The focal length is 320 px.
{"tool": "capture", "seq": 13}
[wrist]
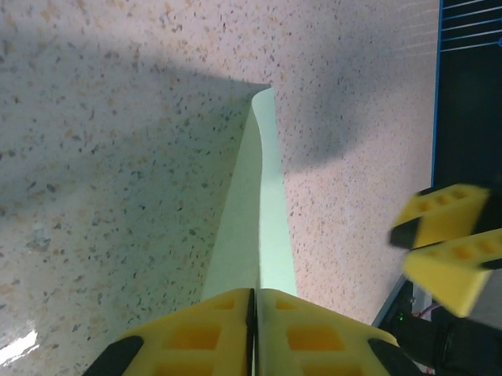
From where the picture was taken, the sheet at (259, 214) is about 21.1cm away.
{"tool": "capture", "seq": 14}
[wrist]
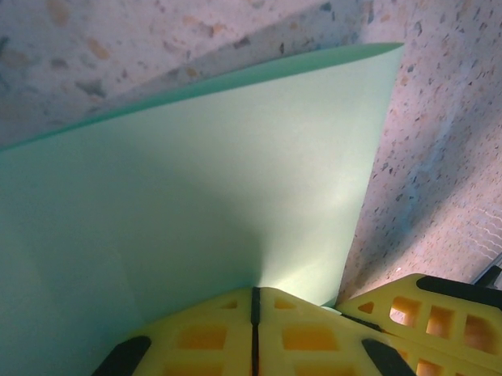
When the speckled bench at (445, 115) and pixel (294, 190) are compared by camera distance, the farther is the speckled bench at (445, 115).
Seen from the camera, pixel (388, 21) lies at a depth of 7.4cm.
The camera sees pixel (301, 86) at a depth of 6.1cm.
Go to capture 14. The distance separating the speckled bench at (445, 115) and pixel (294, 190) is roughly 8.0cm.
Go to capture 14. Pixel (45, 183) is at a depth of 4.3cm.
